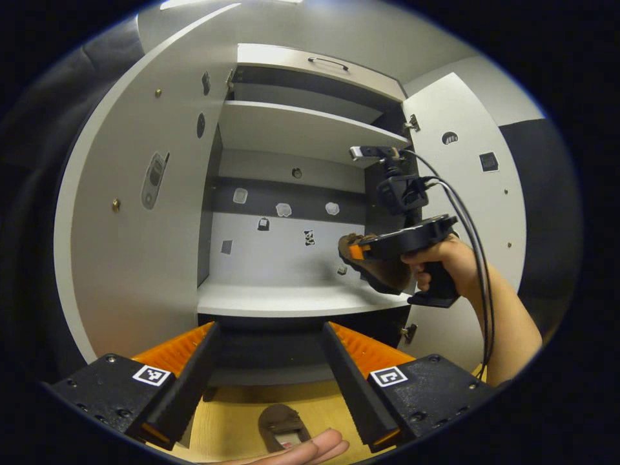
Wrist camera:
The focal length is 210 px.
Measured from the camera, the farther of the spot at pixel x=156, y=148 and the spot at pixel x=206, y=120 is the spot at pixel x=206, y=120.
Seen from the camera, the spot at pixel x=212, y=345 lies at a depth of 114 mm.
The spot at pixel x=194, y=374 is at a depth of 70 mm.
